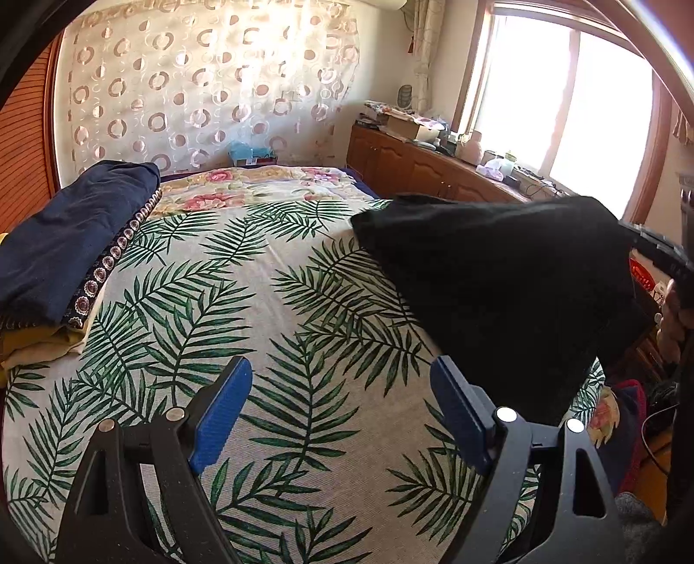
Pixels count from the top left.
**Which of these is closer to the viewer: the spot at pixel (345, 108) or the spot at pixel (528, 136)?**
spot at pixel (528, 136)

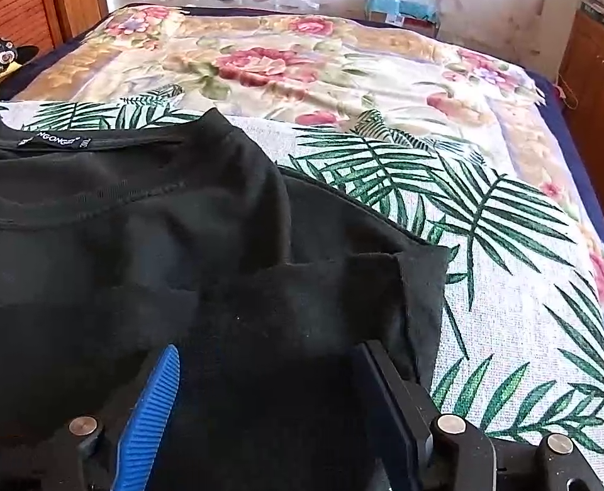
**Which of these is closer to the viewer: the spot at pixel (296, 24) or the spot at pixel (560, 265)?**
spot at pixel (560, 265)

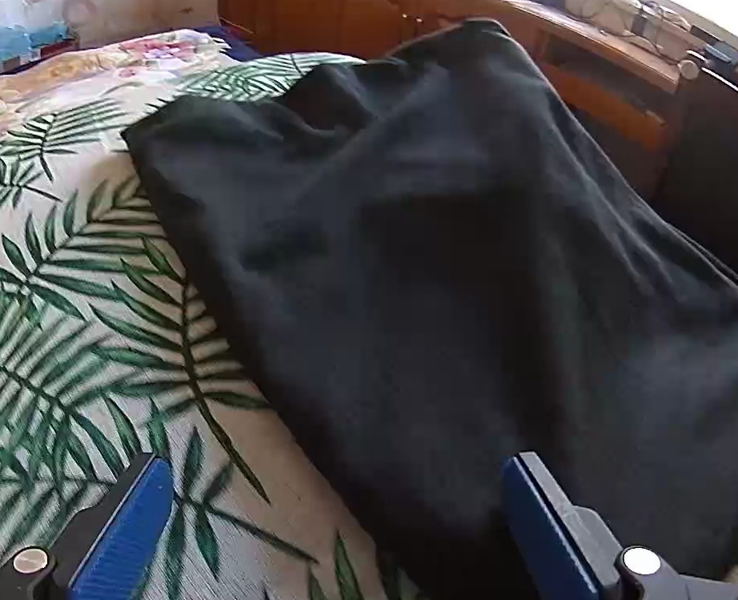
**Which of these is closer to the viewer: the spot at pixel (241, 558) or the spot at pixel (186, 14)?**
spot at pixel (241, 558)

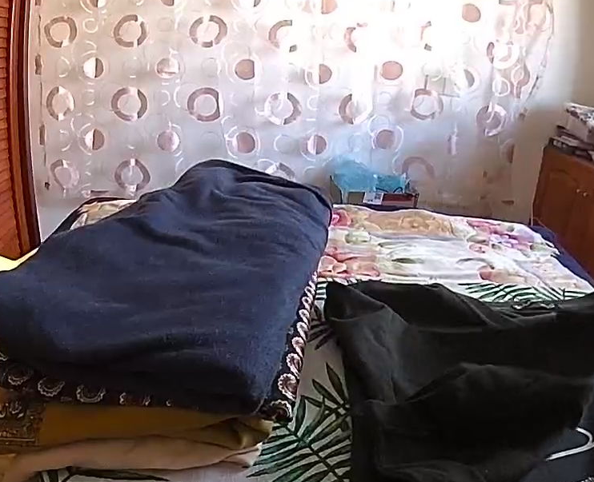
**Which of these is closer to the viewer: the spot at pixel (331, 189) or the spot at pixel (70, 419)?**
spot at pixel (70, 419)

